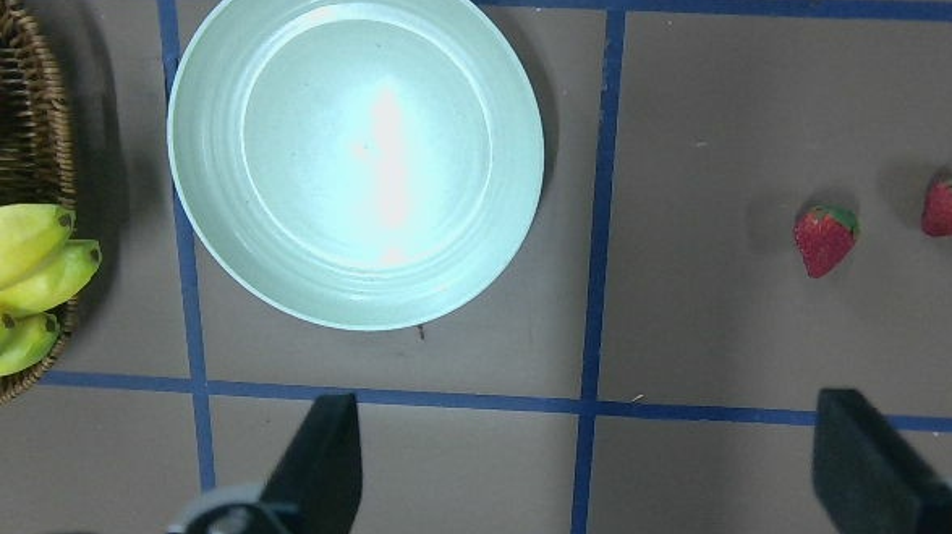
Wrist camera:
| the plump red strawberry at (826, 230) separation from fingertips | 0.278 m. |
